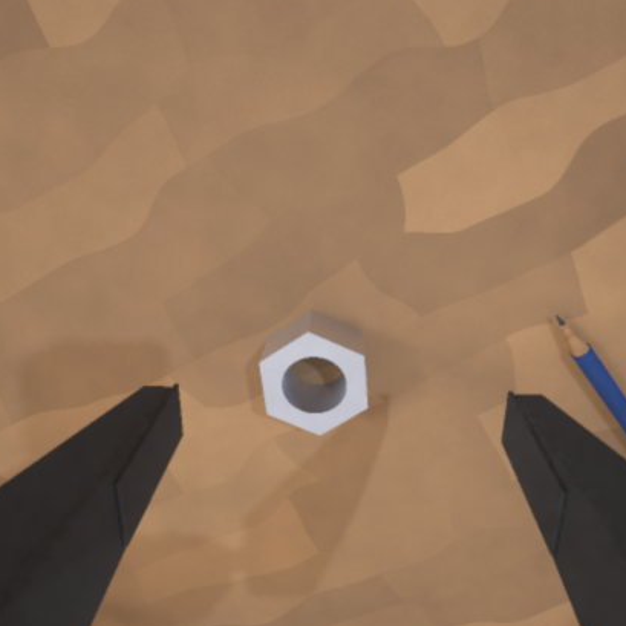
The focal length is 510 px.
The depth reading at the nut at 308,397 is 207 mm.
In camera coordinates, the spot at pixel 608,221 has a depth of 179 mm.
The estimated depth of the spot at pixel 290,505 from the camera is 244 mm.
